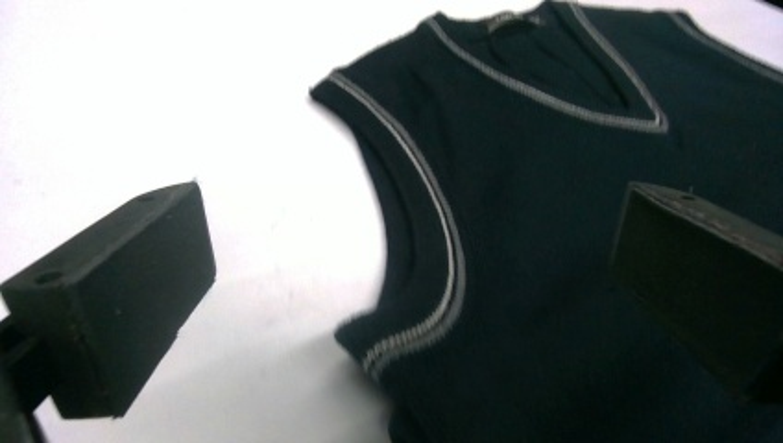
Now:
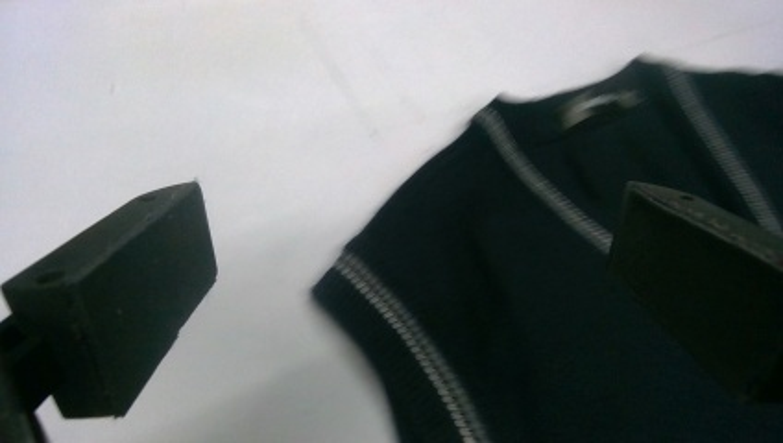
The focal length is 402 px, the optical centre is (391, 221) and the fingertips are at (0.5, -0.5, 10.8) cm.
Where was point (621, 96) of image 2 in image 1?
[529, 16]
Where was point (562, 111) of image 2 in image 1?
[486, 21]
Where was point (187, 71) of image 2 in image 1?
out of view
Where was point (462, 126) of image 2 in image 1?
[413, 25]
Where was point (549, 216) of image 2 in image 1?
[485, 78]
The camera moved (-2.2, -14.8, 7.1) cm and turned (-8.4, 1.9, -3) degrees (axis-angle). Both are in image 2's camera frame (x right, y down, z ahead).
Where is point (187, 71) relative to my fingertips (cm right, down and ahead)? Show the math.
In image 1: out of view, so can't triangulate
Depth ≈ 20.4 cm
Right of the camera ≈ -10.5 cm
Down from the camera ≈ -7.7 cm
Offset = (right, down, depth) − fingertips = (-10.5, -7.7, 20.4) − (0.5, -0.5, 10.8) = (-11.0, -7.2, 9.6) cm
If I closed now, would that point be between the fingertips? no
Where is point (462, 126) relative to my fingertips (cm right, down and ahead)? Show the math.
In image 1: (413, 25)
Lens distortion: small
Corrected for the turn = (413, 25) rotated by (8.4, -1.9, 3) degrees = (414, -52)
Parallax in y = -52 − 126 = -178 px
Pixels from centre = -52 − 221 = -273 px
Depth = (focal length × move down − pixels from centre × move ahead) ÷ parallax = (402 × (-14.8) − (-273) × 7.1) ÷ (-178) = (-5949.6 − (-1938.3)) ÷ (-178) = -4011.3 ÷ (-178) = 22.5 cm
Right of the camera = (x − centre x) × depth ÷ focal length = (462 − 391) × 22.5 ÷ 402 = 4.0 cm
Down from the camera = (y − centre y) × depth ÷ focal length = (126 − 221) × 22.5 ÷ 402 = -5.3 cm
Offset = (right, down, depth) − fingertips = (4.0, -5.3, 22.5) − (0.5, -0.5, 10.8) = (3.5, -4.8, 11.7) cm
If I closed now, would that point be between the fingertips? no
